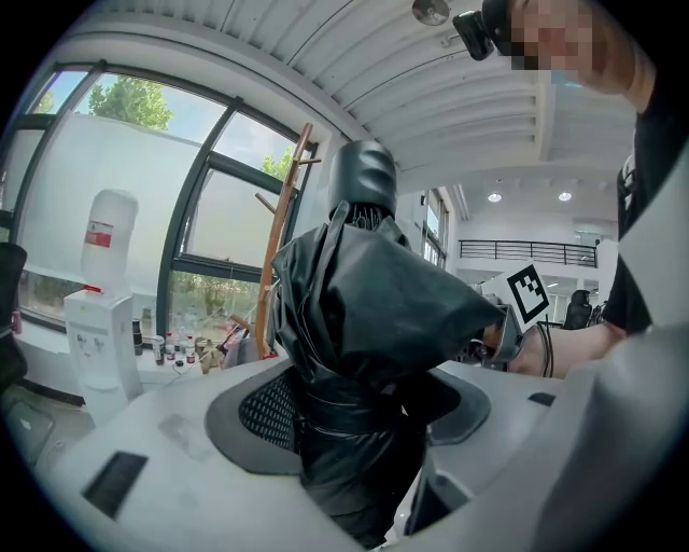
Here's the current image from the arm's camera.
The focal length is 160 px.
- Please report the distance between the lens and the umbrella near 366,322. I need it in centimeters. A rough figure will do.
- The camera is 7 centimeters from the umbrella near 366,322.
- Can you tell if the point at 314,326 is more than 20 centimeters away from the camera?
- No
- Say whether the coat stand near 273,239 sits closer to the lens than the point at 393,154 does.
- Yes
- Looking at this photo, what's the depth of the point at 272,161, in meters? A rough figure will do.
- 1.30 meters from the camera.
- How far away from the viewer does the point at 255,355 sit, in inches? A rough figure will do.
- Somewhere near 17 inches.
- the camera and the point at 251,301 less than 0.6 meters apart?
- No
